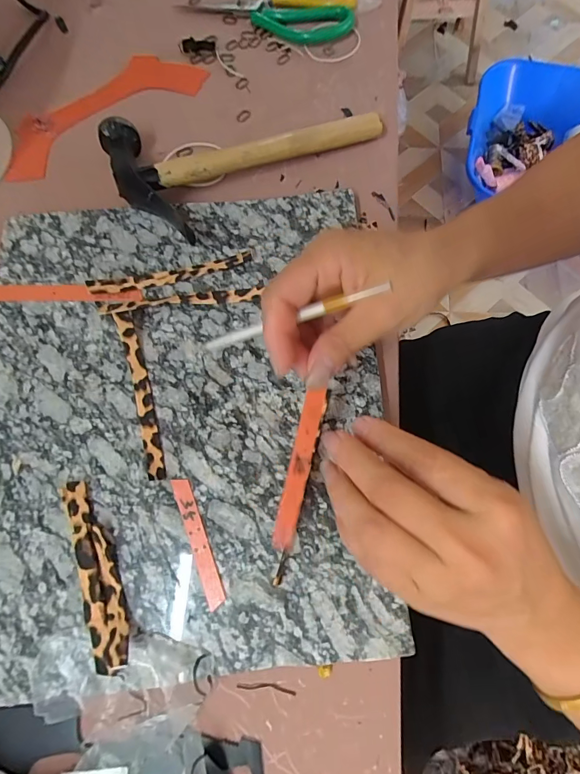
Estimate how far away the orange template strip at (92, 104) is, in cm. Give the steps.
Edges: (6, 180), (207, 70)
Physical span ~ 23.2 cm
Span in pixels = sqrt((207 - 6)**2 + (180 - 70)**2) = 229 px
Focal length ~ 370 px
Depth = focal length * physical span / span in pixels = 370 * 23.2 / 229 = 37.5 cm
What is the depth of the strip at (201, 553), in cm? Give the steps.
Edges: (177, 479), (219, 607)
Physical span ~ 8.9 cm
Span in pixels = sqrt((219 - 177)**2 + (607 - 479)**2) = 135 px
Depth = focal length * physical span / span in pixels = 370 * 8.9 / 135 = 24.4 cm
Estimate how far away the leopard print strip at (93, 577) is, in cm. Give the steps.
Edges: (76, 480), (119, 670)
Physical span ~ 12.4 cm
Span in pixels = sqrt((119 - 76)**2 + (670 - 480)**2) = 195 px
Depth = focal length * physical span / span in pixels = 370 * 12.4 / 195 = 23.5 cm
